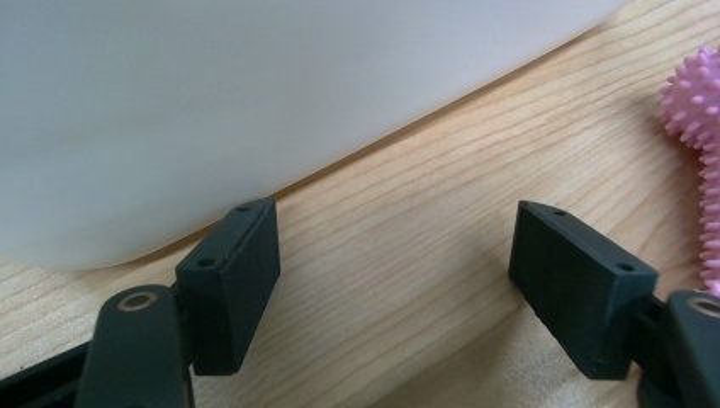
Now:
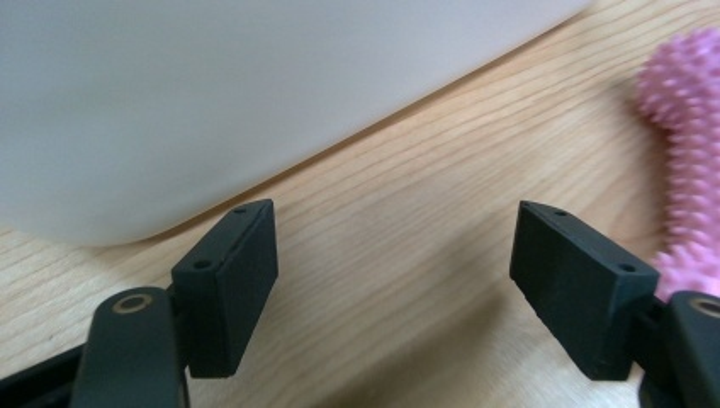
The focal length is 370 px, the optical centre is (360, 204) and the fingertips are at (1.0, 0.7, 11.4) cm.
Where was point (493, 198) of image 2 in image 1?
[502, 222]
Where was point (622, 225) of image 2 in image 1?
[648, 254]
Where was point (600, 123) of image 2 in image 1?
[620, 142]
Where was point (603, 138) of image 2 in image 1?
[625, 158]
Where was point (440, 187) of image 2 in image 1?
[445, 210]
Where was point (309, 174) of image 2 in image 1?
[306, 194]
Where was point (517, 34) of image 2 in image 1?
[529, 48]
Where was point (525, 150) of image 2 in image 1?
[538, 171]
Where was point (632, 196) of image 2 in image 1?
[658, 222]
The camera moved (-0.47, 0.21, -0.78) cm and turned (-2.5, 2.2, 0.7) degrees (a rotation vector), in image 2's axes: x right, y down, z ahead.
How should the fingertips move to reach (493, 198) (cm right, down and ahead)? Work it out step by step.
Match in image 1: (502, 222)
Lens distortion: small
Corrected for the turn = (502, 222) rotated by (2.5, -2.2, -0.7) degrees = (486, 204)
Shift in x = 486 − 493 = -7 px, too small to triangulate
Depth ≈ 12.3 cm
Right of the camera = (x − centre x) × depth ÷ focal length = (493 − 360) × 12.3 ÷ 370 = 4.4 cm
Down from the camera = (y − centre y) × depth ÷ focal length = (198 − 204) × 12.3 ÷ 370 = -0.2 cm
Offset = (right, down, depth) − fingertips = (4.4, -0.2, 12.3) − (1.0, 0.7, 11.4) = (3.4, -0.9, 0.9) cm
Would the fingertips close on that exact spot? maybe
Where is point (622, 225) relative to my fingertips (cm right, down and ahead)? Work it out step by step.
Match in image 1: (648, 254)
Lens distortion: small
Corrected for the turn = (648, 254) rotated by (2.5, -2.2, -0.7) degrees = (625, 233)
Shift in y = 233 − 225 = 8 px, too small to triangulate
Depth ≈ 12.1 cm
Right of the camera = (x − centre x) × depth ÷ focal length = (622 − 360) × 12.1 ÷ 370 = 8.6 cm
Down from the camera = (y − centre y) × depth ÷ focal length = (225 − 204) × 12.1 ÷ 370 = 0.7 cm
Offset = (right, down, depth) − fingertips = (8.6, 0.7, 12.1) − (1.0, 0.7, 11.4) = (7.6, 0.0, 0.7) cm
Would the fingertips close on that exact spot? no
